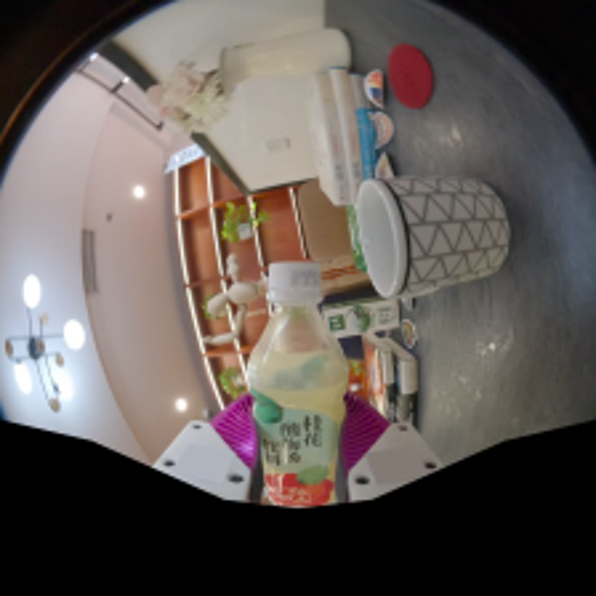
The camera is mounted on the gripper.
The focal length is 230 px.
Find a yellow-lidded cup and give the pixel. I don't see any yellow-lidded cup in this image.
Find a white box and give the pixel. <299, 113>
